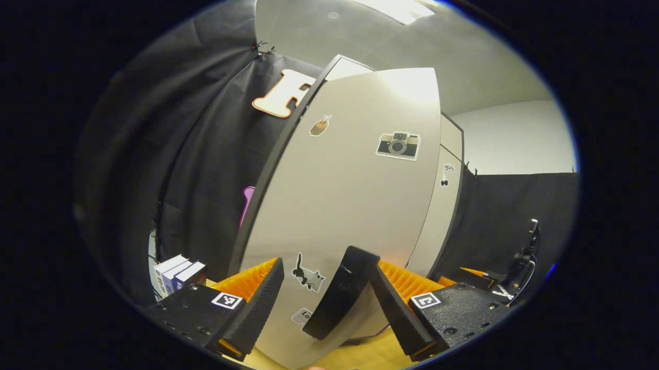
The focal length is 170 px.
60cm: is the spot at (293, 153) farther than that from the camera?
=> No
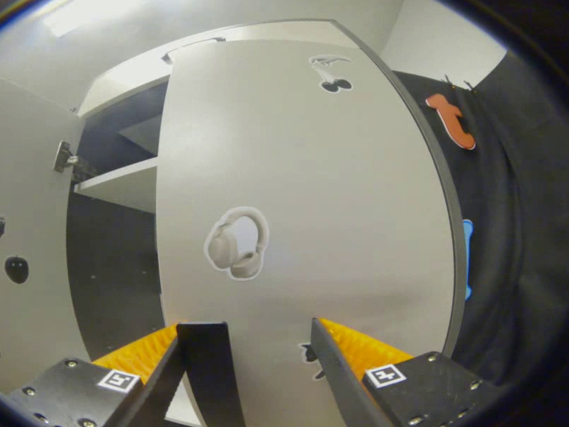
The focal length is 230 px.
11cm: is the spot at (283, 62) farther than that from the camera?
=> Yes
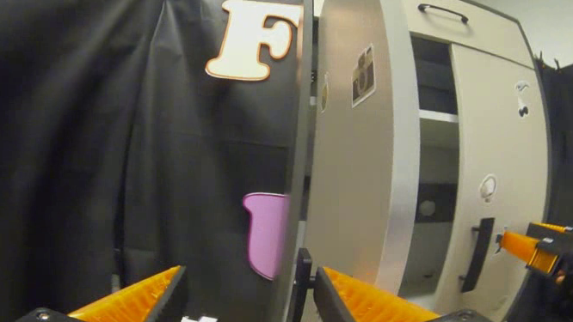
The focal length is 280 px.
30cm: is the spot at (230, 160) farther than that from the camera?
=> Yes
